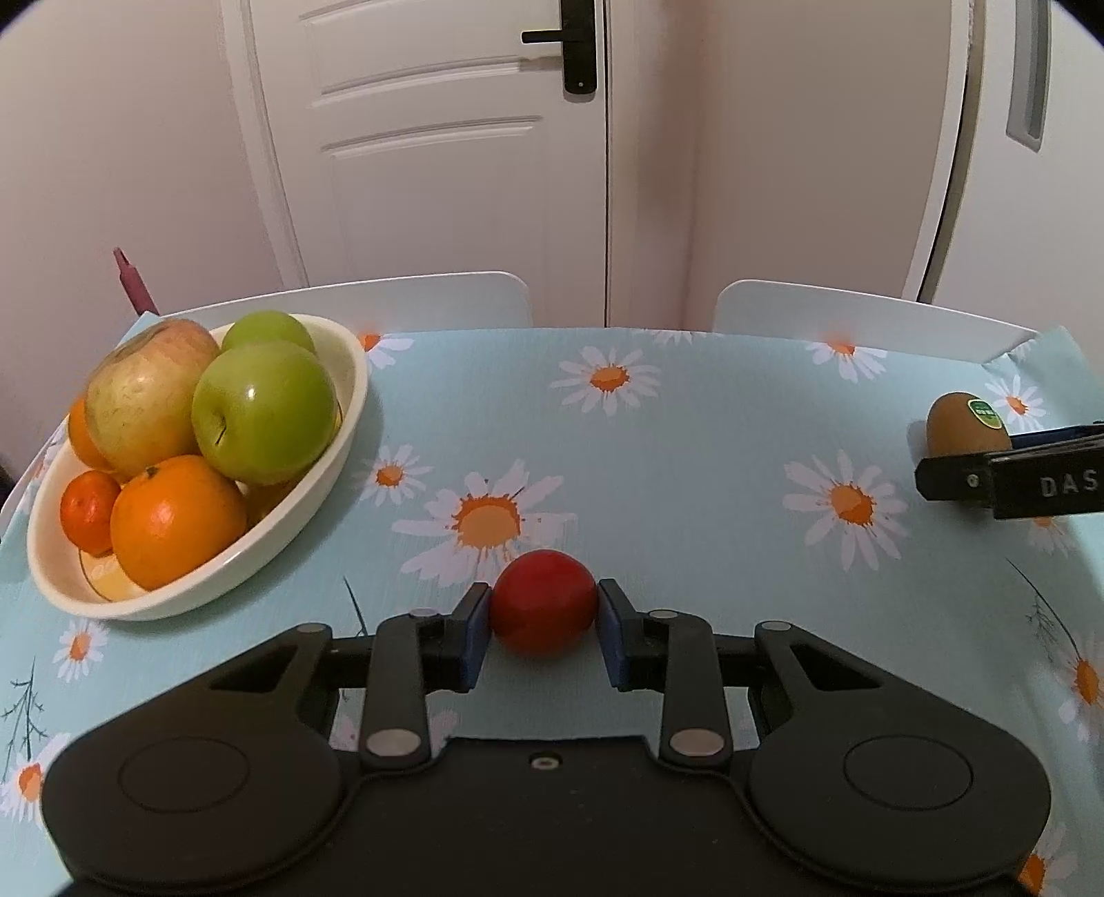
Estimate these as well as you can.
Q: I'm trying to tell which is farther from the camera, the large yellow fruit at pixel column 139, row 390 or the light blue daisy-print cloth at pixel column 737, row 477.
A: The light blue daisy-print cloth, I'd say.
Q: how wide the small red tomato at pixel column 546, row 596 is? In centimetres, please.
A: Maybe 3 cm.
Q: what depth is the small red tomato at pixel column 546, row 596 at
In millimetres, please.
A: It's roughly 137 mm from the lens.
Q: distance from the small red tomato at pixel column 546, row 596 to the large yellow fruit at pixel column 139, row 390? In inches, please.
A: Around 7 in.
